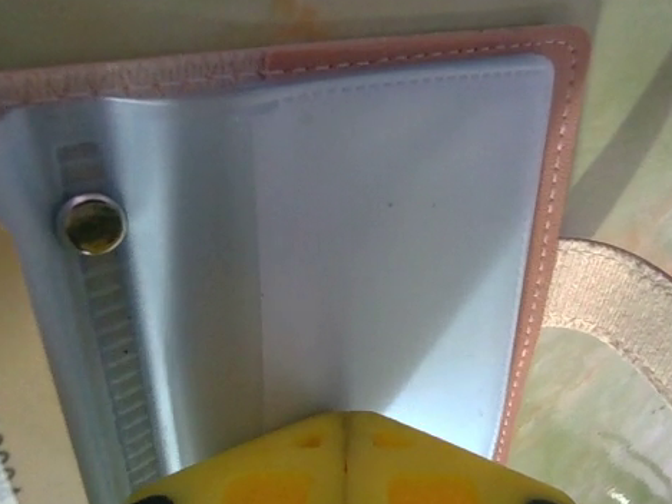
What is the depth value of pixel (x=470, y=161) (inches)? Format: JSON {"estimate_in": 3.4}
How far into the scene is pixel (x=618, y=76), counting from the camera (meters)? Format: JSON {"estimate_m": 0.106}
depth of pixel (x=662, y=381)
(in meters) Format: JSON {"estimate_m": 0.103}
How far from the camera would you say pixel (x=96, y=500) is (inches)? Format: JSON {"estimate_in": 2.7}
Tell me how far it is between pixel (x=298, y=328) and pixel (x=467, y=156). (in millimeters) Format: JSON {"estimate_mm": 36}
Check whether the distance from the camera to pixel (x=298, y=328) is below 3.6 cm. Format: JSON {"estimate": false}
